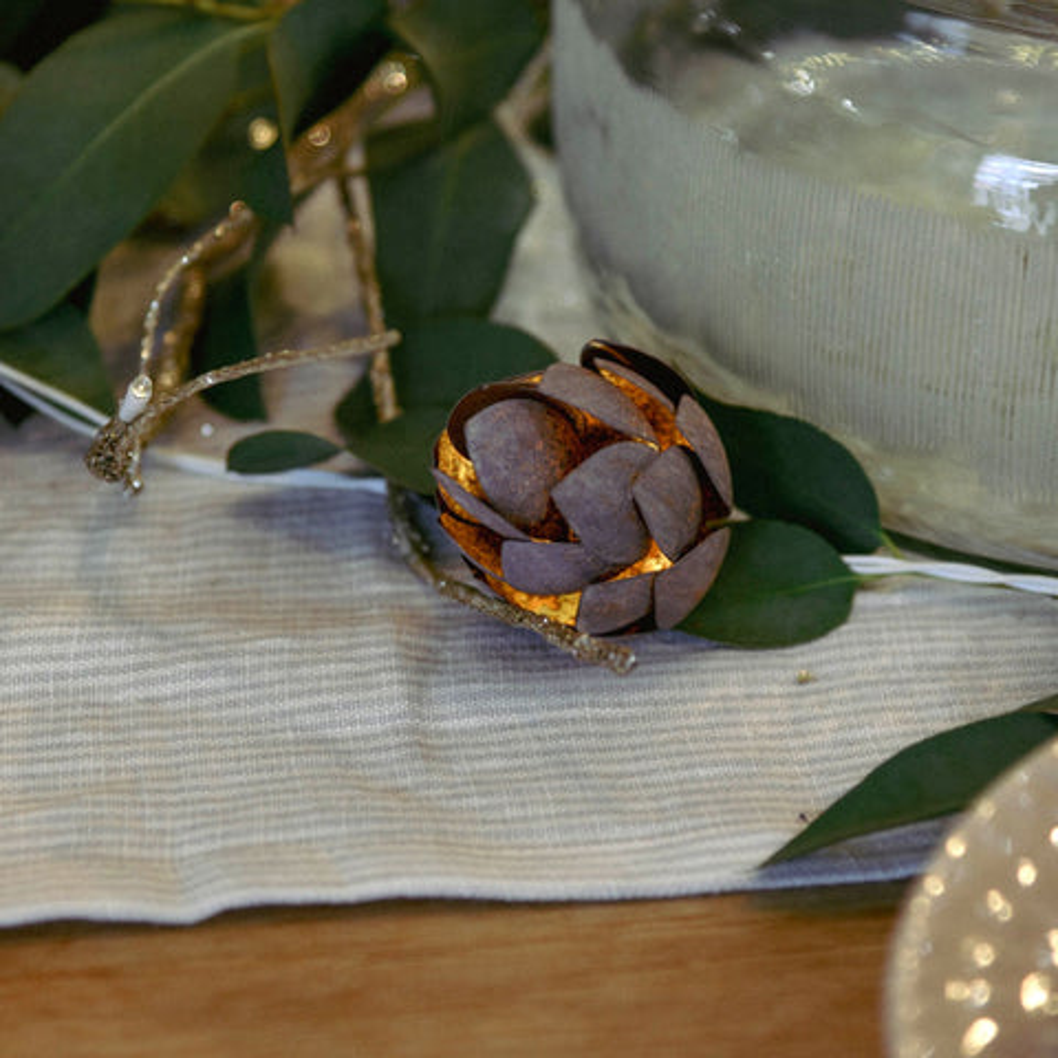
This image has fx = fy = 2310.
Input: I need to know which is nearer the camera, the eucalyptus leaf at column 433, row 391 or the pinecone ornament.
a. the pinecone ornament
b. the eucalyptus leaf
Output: a
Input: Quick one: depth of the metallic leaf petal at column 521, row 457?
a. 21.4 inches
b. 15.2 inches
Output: b
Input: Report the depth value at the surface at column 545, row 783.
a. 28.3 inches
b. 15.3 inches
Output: b
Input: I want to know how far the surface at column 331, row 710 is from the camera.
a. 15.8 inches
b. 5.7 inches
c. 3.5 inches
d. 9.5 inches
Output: a
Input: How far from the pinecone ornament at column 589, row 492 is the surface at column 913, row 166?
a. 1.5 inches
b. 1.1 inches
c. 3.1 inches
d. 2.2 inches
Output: c
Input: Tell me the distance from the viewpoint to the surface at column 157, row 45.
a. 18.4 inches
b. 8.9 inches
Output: a
